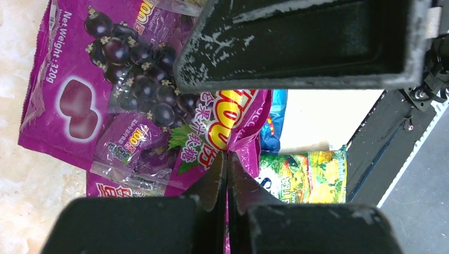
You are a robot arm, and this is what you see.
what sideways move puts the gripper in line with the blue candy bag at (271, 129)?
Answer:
5.0 cm to the right
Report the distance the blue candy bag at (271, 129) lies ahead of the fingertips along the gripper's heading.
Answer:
8.8 cm
